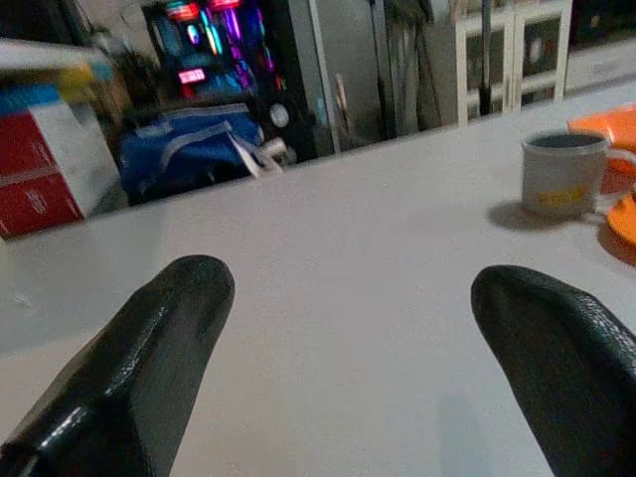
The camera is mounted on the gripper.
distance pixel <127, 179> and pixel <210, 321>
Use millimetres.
795 mm
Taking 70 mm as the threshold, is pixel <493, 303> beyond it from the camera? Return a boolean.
true
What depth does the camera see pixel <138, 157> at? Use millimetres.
773 mm
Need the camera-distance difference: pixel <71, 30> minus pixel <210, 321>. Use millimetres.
823 mm
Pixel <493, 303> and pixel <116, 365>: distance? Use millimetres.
80 mm
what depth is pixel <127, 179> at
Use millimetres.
791 mm
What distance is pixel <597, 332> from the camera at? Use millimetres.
66 mm
